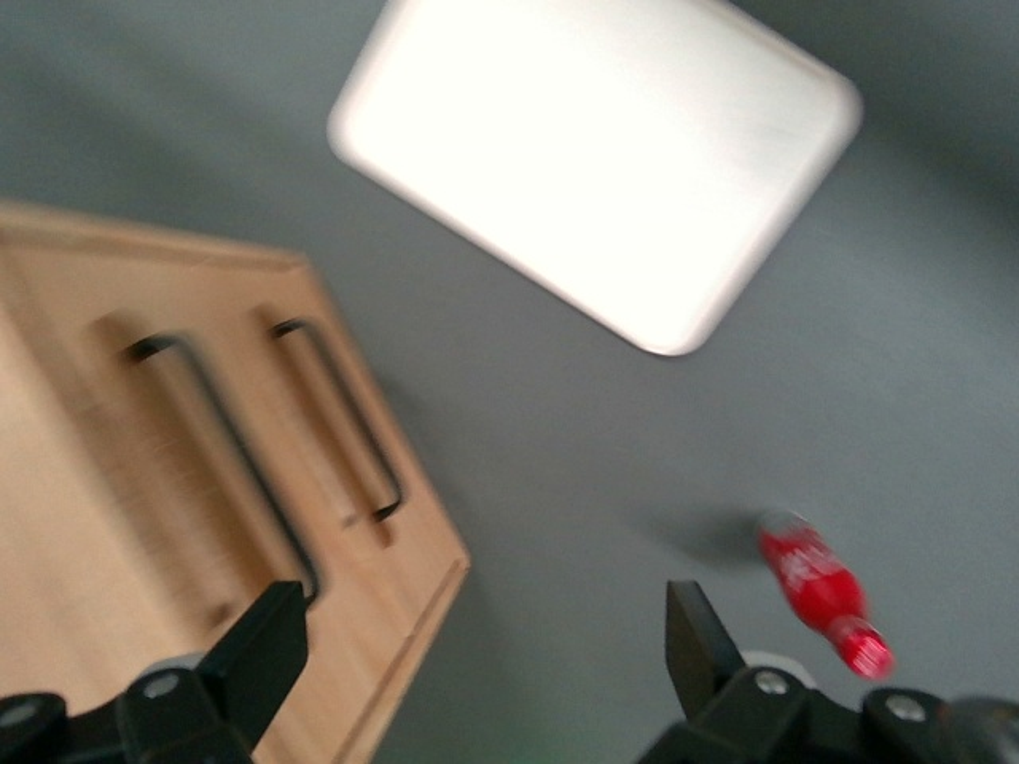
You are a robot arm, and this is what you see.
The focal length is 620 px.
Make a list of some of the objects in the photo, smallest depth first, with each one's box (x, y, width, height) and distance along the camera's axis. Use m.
1. wooden cabinet: [0, 204, 468, 558], 0.342 m
2. red soda bottle: [758, 511, 137, 169], 0.446 m
3. white rectangular tray: [328, 0, 532, 355], 0.531 m

